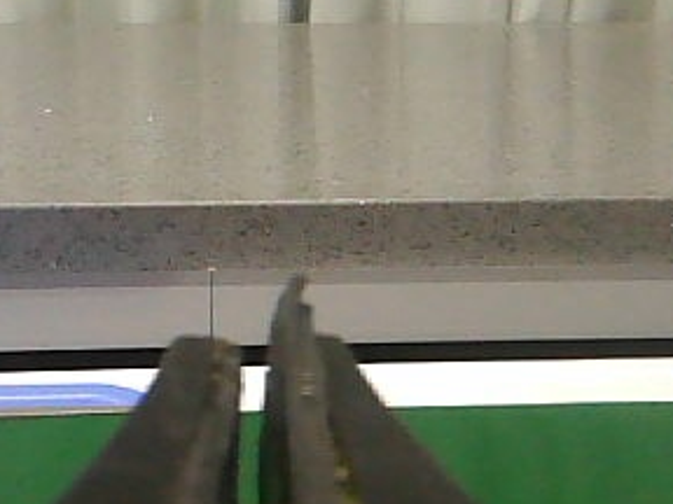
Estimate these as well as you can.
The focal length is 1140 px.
Prompt: distance from camera to the surface at (x=274, y=180)?
Response: 0.648 metres

Prompt: Depth of the surface at (x=667, y=17) from the viewer?
Response: 1.264 metres

Prompt: i need the depth for the surface at (x=288, y=369)
Response: 0.111 metres

Prompt: need distance the surface at (x=129, y=299) to the surface at (x=274, y=180)
Response: 0.105 metres

Prompt: From this vantage point, how far off is the surface at (x=129, y=299)?
Response: 0.629 metres

Prompt: Does the camera see the surface at (x=171, y=169) at a greater distance than the surface at (x=314, y=428)? (Y/N)
Response: Y

